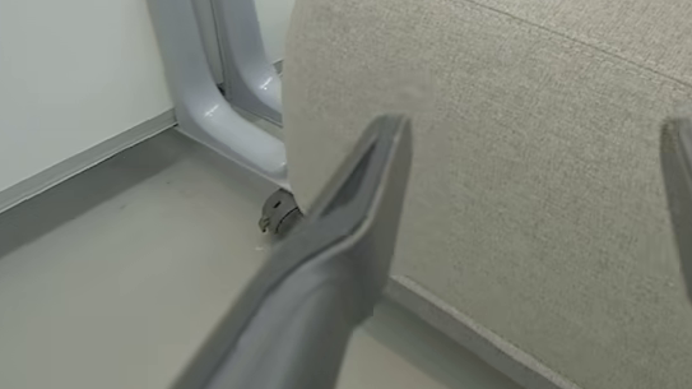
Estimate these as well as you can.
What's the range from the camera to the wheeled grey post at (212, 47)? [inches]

26.2 inches.

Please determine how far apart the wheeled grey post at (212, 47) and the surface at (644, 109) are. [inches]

19.4 inches.

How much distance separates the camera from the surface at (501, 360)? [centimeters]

41.8 centimeters.

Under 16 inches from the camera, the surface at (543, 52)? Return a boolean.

True

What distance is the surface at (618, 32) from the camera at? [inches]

11.1 inches.

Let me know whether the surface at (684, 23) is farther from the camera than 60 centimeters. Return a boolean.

False

